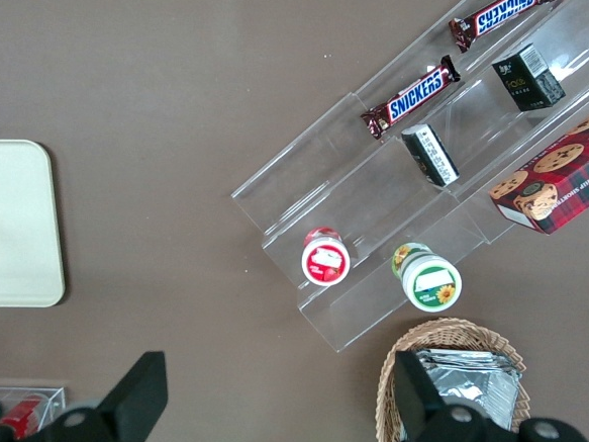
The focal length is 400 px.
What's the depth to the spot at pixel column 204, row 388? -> It's about 66.6 cm away.
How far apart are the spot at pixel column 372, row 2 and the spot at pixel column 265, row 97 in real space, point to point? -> Somewhere around 19.3 cm.
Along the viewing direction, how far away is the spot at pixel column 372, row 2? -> Somewhere near 54.1 cm.
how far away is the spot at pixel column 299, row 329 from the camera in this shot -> Roughly 64.2 cm from the viewpoint.
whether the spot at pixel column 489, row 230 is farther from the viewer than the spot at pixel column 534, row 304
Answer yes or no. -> no
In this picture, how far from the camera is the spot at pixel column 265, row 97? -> Estimated at 57.1 cm.
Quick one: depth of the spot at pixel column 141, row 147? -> Looks like 58.9 cm.
